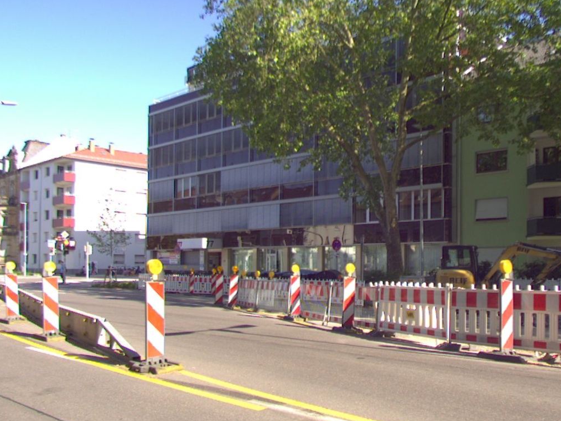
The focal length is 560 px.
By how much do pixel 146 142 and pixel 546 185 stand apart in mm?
39974

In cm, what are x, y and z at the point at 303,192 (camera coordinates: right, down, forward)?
(173, -130, 4149)

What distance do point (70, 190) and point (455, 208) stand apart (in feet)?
181

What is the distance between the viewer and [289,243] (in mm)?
42174

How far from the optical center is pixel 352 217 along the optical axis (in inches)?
1489

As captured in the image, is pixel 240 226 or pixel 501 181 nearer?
pixel 501 181

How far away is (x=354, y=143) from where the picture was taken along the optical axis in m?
31.8

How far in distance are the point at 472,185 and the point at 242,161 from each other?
68.3ft

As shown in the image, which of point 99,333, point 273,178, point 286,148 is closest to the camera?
point 99,333

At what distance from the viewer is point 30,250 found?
256 feet

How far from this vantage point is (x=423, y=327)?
32.6 ft

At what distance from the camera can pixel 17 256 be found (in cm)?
8123

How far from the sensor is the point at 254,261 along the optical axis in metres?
45.6

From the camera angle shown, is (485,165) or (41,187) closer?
(485,165)

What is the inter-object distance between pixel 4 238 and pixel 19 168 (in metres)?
9.69

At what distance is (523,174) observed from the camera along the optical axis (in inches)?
1172

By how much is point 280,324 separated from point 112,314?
531cm

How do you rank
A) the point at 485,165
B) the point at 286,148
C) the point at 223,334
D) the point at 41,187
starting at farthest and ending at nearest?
the point at 41,187, the point at 485,165, the point at 286,148, the point at 223,334

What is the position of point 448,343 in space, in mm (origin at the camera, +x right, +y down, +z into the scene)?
(3125, 2408, 9949)

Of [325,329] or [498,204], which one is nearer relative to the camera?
[325,329]

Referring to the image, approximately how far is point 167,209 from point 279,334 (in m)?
44.3

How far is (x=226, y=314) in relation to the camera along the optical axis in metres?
17.6

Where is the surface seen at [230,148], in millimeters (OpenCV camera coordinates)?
(-4220, -5105, 48947)
